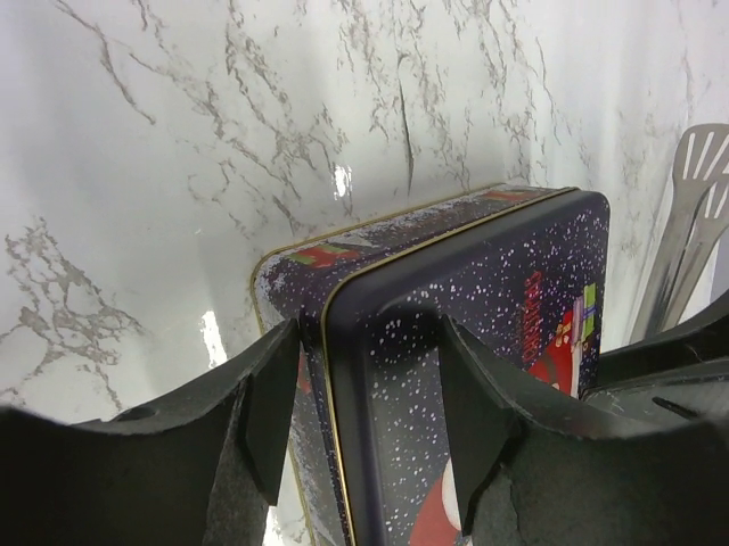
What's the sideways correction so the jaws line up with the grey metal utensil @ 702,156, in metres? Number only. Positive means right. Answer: 0.303
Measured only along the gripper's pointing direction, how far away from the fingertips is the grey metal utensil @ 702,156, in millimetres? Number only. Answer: 257
